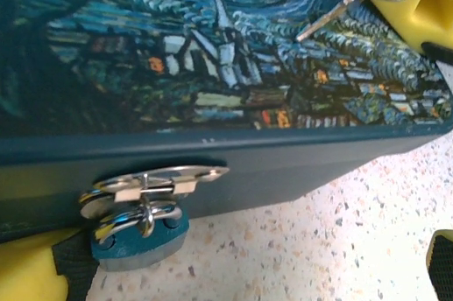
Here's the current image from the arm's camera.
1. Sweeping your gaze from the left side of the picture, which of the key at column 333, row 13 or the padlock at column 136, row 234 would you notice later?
the key
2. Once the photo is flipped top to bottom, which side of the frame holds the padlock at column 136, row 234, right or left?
left
